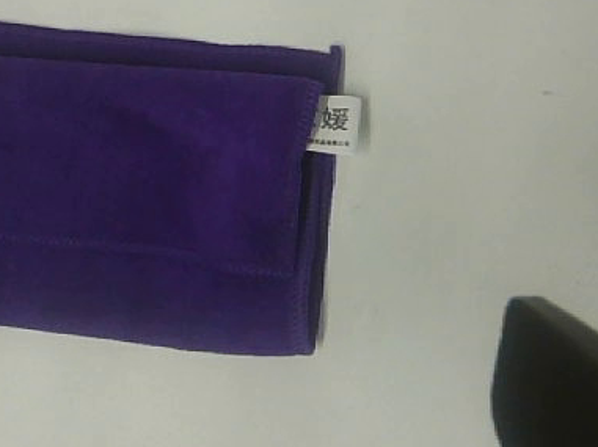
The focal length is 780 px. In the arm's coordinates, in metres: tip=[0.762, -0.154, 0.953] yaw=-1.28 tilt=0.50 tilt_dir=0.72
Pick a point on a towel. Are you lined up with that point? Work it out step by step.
Towel: pixel (43, 184)
Where the gripper would land: (326, 279)
Gap right in the picture: about -0.116 m
Gap up in the picture: about 0.038 m
Picture right, in the arm's axes = (cos(yaw), sin(yaw)) = (cos(-1.28), sin(-1.28)) = (0.287, -0.958)
Picture up, in the arm's axes = (-sin(yaw), cos(yaw)) = (0.958, 0.287)
Move = gap right * picture right + gap up * picture up = -0.116 * (0.287, -0.958) + 0.038 * (0.958, 0.287) = (0.003, 0.122) m
New position = tip + move = (0.762, -0.154) + (0.003, 0.122) = (0.765, -0.032) m
Length of the move = sqrt(0.003^2 + 0.122^2) = 0.122 m
Lined up (within 0.02 m)? 0.122 >= 0.02, so no
